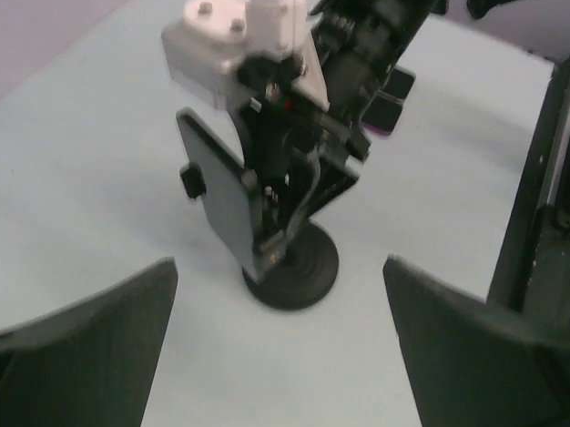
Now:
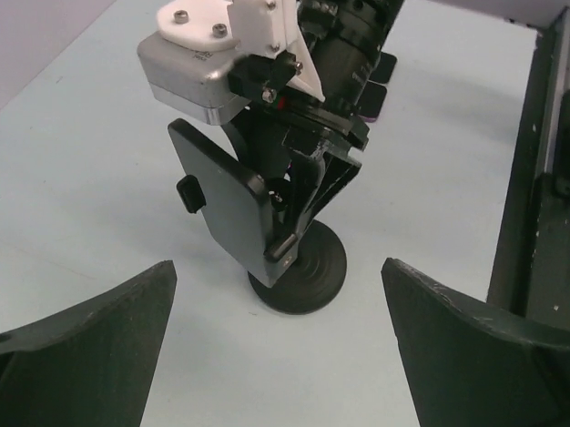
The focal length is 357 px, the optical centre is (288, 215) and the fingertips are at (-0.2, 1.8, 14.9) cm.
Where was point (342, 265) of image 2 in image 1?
[334, 267]
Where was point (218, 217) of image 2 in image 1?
[216, 207]
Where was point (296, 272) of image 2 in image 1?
[288, 271]
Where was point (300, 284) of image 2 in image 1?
[292, 282]
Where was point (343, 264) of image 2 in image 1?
[335, 266]
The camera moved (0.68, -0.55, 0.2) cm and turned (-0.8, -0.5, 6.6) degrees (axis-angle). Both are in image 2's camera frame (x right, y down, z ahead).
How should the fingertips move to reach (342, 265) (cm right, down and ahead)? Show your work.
In image 1: (334, 267)
Lens distortion: small
Corrected for the turn = (334, 267) rotated by (0.8, 0.5, -6.6) degrees = (342, 256)
Shift in y = 256 - 265 = -9 px, too small to triangulate
Depth ~ 40.4 cm
Right of the camera = (x - centre x) * depth / focal length = (342 - 288) * 40.4 / 357 = 6.1 cm
Down from the camera = (y - centre y) * depth / focal length = (265 - 215) * 40.4 / 357 = 5.7 cm
Offset = (right, down, depth) - fingertips = (6.1, 5.7, 40.4) - (-0.2, 1.8, 14.9) = (6.3, 3.9, 25.5) cm
Would closing now pinch that exact spot? no
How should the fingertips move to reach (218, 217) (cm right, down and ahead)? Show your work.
In image 1: (216, 207)
Lens distortion: small
Corrected for the turn = (216, 207) rotated by (0.8, 0.5, -6.6) degrees = (218, 210)
Shift in y = 210 - 217 = -7 px, too small to triangulate
Depth ~ 27.4 cm
Right of the camera = (x - centre x) * depth / focal length = (218 - 288) * 27.4 / 357 = -5.4 cm
Down from the camera = (y - centre y) * depth / focal length = (217 - 215) * 27.4 / 357 = 0.2 cm
Offset = (right, down, depth) - fingertips = (-5.4, 0.2, 27.4) - (-0.2, 1.8, 14.9) = (-5.2, -1.6, 12.5) cm
Would closing now pinch that exact spot? no
